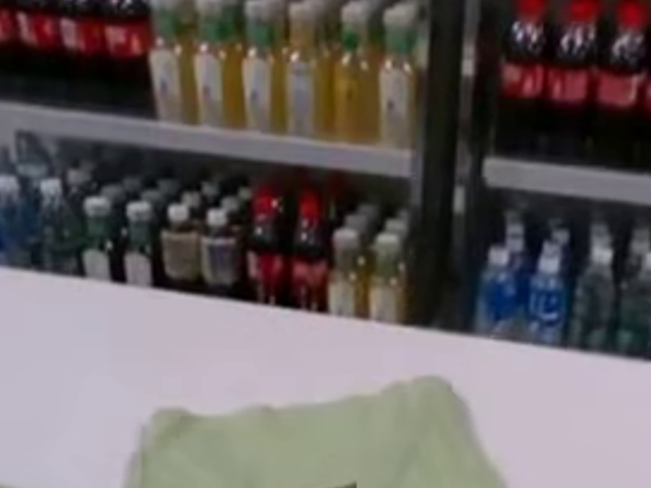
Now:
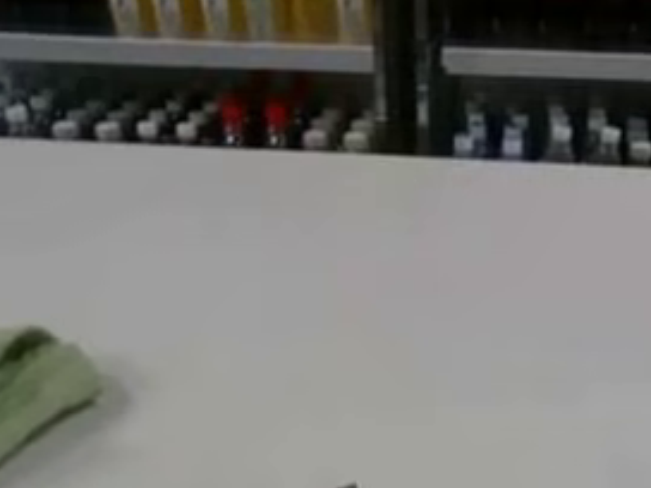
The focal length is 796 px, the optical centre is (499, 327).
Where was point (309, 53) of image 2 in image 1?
[348, 153]
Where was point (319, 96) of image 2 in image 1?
[356, 189]
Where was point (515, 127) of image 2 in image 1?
[555, 244]
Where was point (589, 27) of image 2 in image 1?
[640, 150]
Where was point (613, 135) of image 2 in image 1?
out of view
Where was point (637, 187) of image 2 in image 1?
out of view
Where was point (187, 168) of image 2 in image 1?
[165, 323]
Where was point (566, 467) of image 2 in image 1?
out of view
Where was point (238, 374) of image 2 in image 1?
out of view
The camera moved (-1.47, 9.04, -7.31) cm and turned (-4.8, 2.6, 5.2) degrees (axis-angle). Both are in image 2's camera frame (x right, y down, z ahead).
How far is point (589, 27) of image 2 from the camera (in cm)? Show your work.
In image 1: (640, 150)
Lens distortion: small
Corrected for the turn = (640, 150) rotated by (4.8, -2.6, -5.2) degrees = (586, 69)
Parallax in y = 69 - 27 = 42 px
Pixels from centre = 69 - 327 = -258 px
Depth = (focal length * move down - pixels from centre * move ahead) / parallax = (796 * 9.04 - (-258) * (-7.31)) / 42 = (7195.84 - 1885.98) / 42 = 5309.86 / 42 = 126.4 cm
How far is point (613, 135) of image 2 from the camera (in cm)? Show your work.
In image 1: out of view, so can't triangulate
Depth by eye ≈ 130.0 cm
